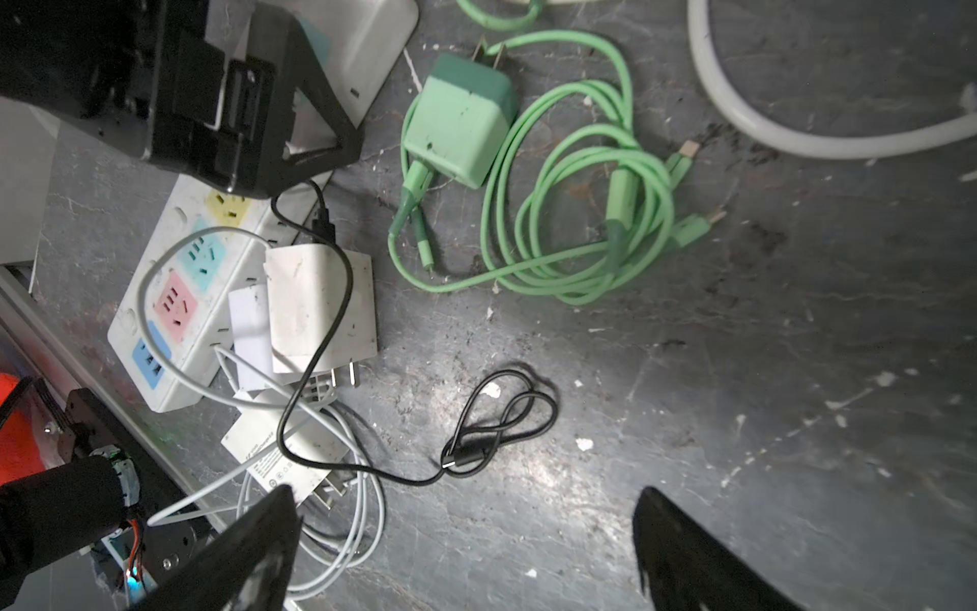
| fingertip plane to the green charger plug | 11.0 cm |
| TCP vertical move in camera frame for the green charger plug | up |
